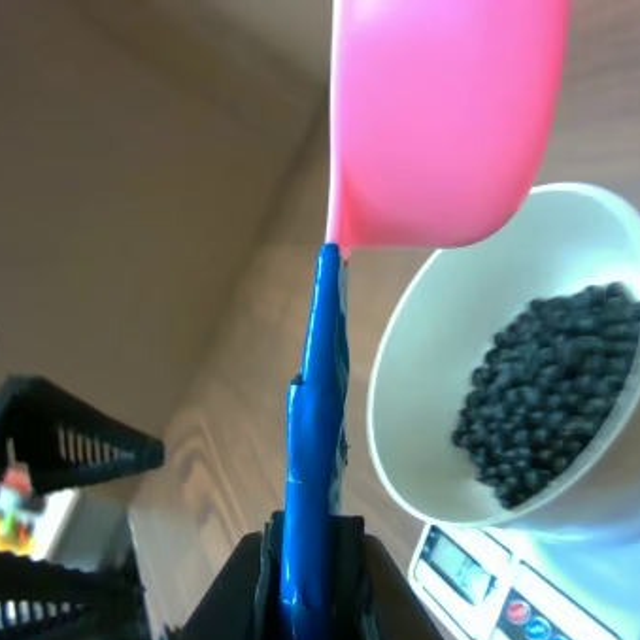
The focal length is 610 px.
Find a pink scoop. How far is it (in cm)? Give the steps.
Pixel: (444, 85)
Endpoints: (332, 123), (549, 128)
Size in pixels = √((549 - 332)² + (128 - 123)²) = 217 px
Physical size ≈ 3.8 cm
Distance from the camera = focal length × physical size / size in pixels = 610 × 3.8 / 217 = 10.7 cm
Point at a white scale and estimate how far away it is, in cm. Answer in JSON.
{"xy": [561, 606], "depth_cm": 28.8}
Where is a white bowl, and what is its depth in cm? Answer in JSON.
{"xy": [574, 242], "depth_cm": 30.4}
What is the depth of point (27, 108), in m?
0.849
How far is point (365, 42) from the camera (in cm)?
10.1
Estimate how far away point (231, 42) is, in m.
0.918
